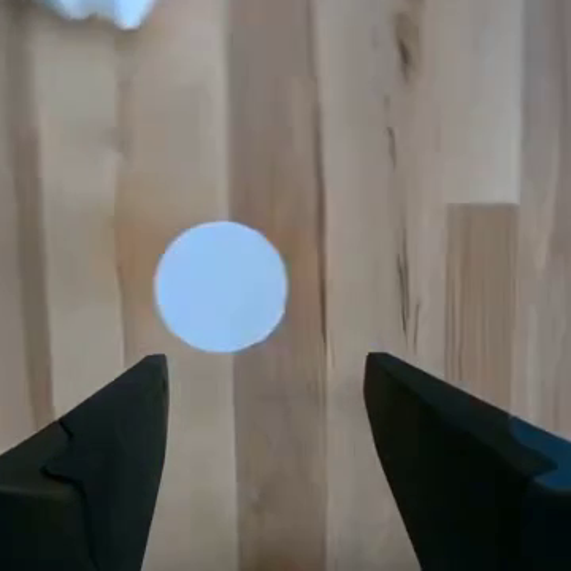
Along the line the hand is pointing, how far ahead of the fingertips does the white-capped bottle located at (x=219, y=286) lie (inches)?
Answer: 2.6
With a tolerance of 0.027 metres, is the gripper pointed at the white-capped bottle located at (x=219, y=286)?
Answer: yes
